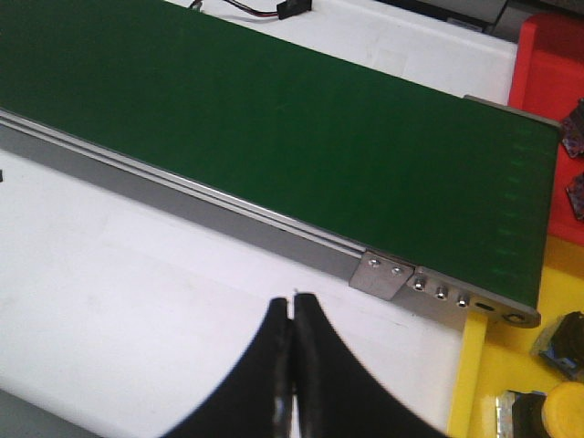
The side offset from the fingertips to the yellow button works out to 14 cm to the right.
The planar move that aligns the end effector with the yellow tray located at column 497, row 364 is 15 cm to the right and 15 cm down.
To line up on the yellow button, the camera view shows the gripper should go down.
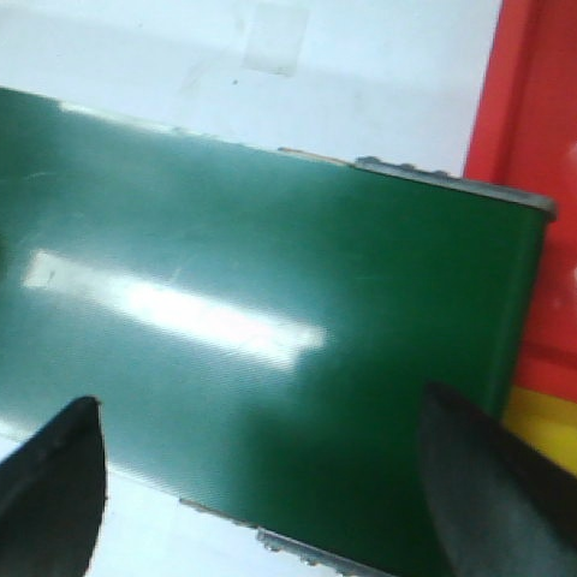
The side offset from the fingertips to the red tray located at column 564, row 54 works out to 15 cm to the right.
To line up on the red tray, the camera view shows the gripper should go up.
